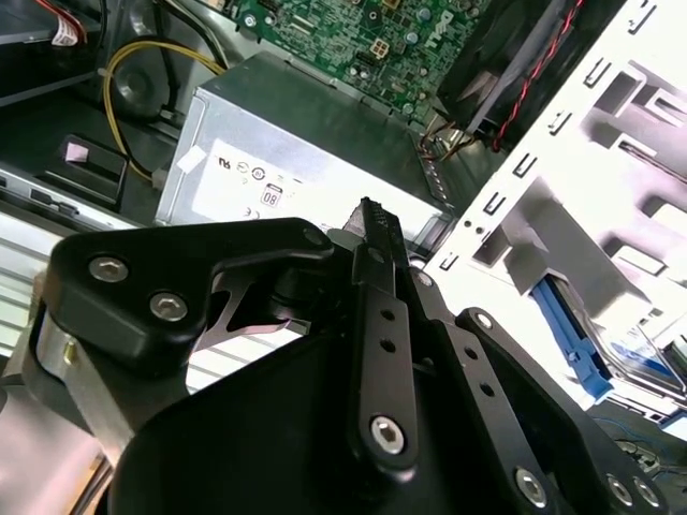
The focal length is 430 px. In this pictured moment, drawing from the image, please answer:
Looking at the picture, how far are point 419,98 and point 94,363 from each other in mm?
303

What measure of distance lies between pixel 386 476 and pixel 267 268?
5.7 centimetres

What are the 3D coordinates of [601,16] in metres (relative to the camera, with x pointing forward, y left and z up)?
(0.162, -0.100, 0.092)

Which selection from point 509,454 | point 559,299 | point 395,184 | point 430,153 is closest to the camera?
point 509,454

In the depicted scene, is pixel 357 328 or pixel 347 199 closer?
pixel 357 328

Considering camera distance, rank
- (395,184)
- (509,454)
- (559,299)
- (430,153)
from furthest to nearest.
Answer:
(559,299), (430,153), (395,184), (509,454)

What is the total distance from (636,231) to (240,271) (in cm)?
41.0

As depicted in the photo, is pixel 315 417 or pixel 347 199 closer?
pixel 315 417

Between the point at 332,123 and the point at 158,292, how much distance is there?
193mm

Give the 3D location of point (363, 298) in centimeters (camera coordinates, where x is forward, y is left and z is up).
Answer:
(9.3, -0.5, -1.0)

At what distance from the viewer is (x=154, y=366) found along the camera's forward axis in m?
0.069

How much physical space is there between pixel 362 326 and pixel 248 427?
0.030 metres

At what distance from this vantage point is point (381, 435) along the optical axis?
62 mm

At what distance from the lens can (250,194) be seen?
8.55 inches

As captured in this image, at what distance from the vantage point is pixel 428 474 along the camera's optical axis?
6.7 cm

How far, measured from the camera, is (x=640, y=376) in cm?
29.5

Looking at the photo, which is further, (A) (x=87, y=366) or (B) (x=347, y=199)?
(B) (x=347, y=199)

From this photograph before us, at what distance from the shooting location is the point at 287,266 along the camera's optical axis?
0.104 meters

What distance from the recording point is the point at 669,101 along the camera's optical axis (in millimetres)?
304

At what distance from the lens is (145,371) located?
0.069 metres

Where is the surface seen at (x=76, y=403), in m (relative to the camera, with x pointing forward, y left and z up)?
(0.076, 0.048, -0.027)

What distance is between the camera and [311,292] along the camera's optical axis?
10.9cm

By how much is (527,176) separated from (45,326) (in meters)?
0.186
